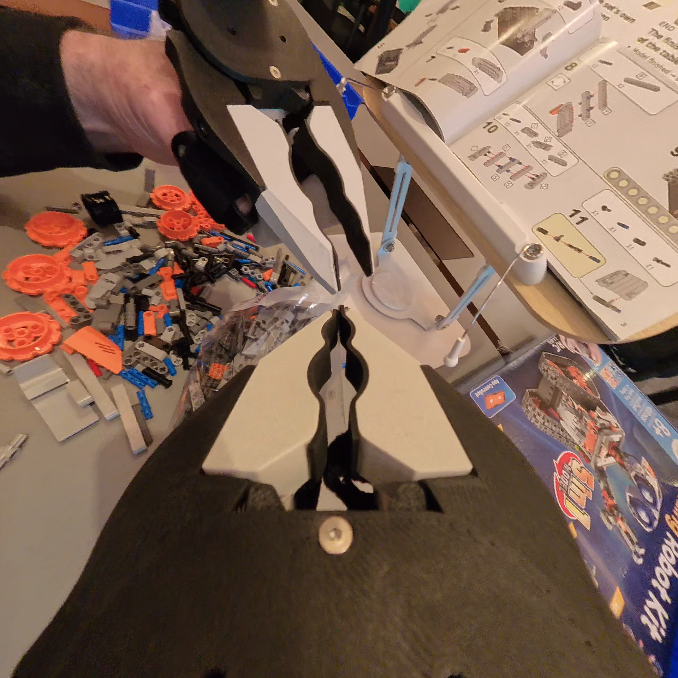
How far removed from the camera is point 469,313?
425 mm

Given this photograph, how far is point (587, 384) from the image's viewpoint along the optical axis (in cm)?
33.1

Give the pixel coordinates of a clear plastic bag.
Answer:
(249,330)

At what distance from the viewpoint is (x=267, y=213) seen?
147 millimetres

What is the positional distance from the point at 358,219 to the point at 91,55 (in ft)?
0.56

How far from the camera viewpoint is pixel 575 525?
0.23m

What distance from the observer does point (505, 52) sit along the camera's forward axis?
208 millimetres

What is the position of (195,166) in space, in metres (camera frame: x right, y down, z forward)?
(-0.075, -0.091, 0.149)

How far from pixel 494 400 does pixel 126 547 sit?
28.4cm

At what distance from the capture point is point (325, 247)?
0.15m

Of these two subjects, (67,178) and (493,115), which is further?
(67,178)

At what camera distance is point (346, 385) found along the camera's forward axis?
0.952ft

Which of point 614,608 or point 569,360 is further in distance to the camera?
point 569,360

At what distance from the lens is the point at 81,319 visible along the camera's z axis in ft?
0.74

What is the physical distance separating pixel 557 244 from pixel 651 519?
276mm

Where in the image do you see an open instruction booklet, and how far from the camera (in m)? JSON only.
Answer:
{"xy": [550, 147], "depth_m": 0.200}

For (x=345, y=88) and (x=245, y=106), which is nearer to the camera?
(x=245, y=106)

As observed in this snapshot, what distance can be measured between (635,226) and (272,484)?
250mm

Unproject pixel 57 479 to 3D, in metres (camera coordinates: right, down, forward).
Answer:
(-0.178, 0.089, 0.180)
